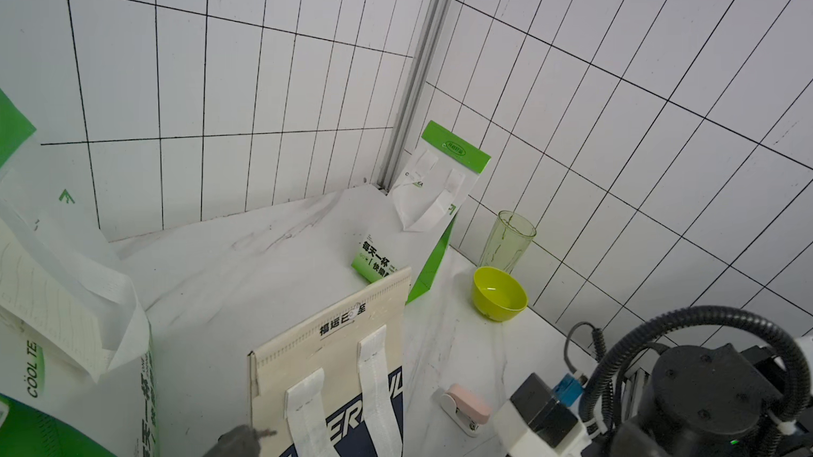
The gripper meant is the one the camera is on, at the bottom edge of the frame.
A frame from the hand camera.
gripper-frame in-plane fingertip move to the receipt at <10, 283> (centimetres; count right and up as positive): [-23.0, -2.3]
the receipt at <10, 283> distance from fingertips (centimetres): 25.4
